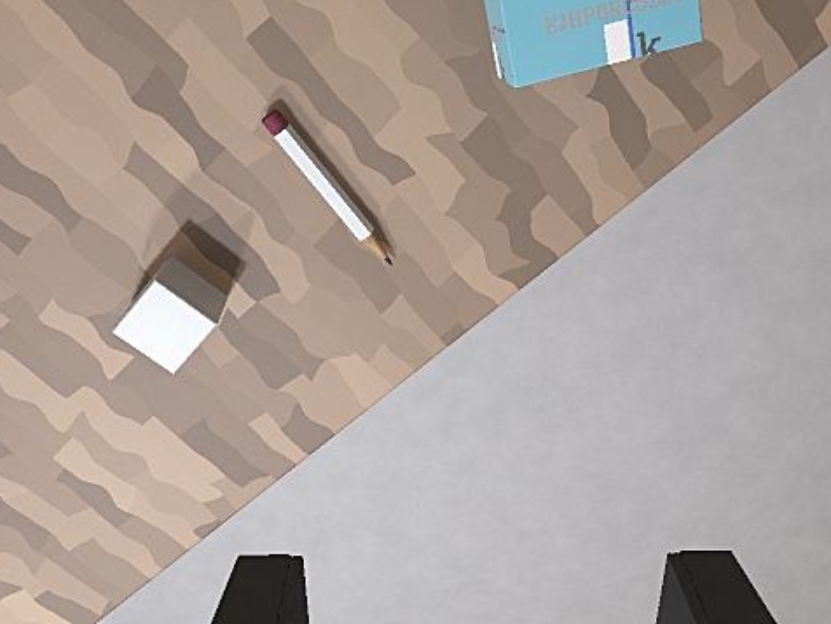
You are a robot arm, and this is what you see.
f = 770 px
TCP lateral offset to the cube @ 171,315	left: 12.1 cm
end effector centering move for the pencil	left: 5.4 cm and up: 0.5 cm
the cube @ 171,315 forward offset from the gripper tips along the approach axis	21.4 cm
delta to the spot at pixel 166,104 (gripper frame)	left: 12.2 cm, up: 3.8 cm and forward: 24.9 cm
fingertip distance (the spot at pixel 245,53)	27.4 cm
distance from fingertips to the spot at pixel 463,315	26.6 cm
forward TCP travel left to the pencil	24.5 cm
